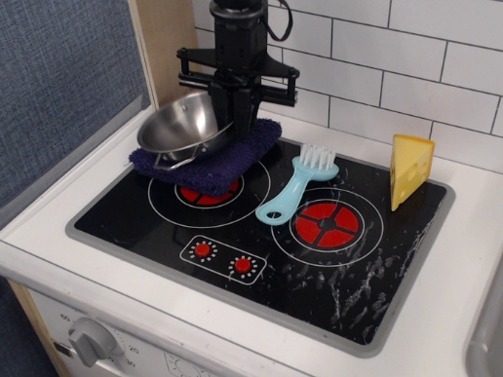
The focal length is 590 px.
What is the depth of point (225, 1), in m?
0.429
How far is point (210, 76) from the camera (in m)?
0.487
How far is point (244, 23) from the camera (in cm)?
43.5
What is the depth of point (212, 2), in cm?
44.1
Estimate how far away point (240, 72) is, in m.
0.461
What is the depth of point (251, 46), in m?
0.449
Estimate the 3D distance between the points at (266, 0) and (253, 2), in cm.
3.1
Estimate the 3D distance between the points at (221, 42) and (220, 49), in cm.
0.6
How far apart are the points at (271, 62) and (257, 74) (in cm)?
1.8
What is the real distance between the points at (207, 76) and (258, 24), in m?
0.062
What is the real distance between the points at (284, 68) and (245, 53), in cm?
3.3
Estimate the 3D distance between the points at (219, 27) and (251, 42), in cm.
2.5
